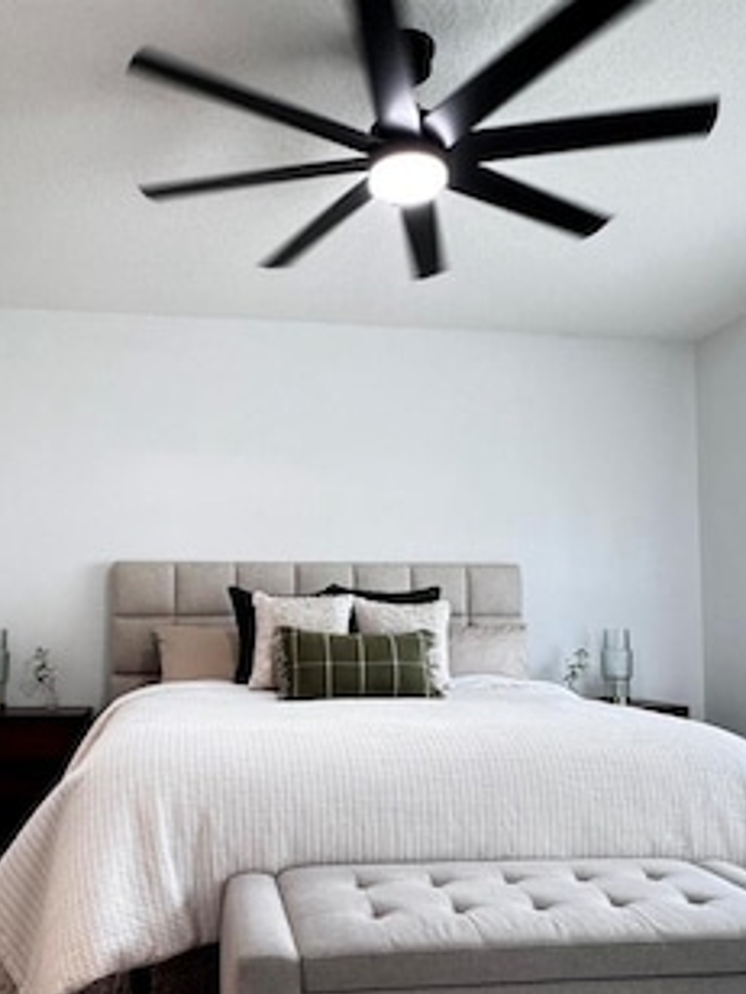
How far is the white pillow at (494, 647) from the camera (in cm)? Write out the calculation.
Edge pixels: (451, 650), (527, 650)
Real size ~ 36.1 cm
Size in pixels = 527 - 451 = 76 px
Focal length ~ 870 px
Distance from the camera = focal length * real size / size in pixels = 870 * 36.1 / 76 = 413.2 cm
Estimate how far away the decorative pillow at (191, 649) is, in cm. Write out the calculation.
Edge pixels: (158, 652), (236, 652)
Real size ~ 35.5 cm
Size in pixels = 236 - 158 = 78 px
Distance from the camera = focal length * real size / size in pixels = 870 * 35.5 / 78 = 396.0 cm
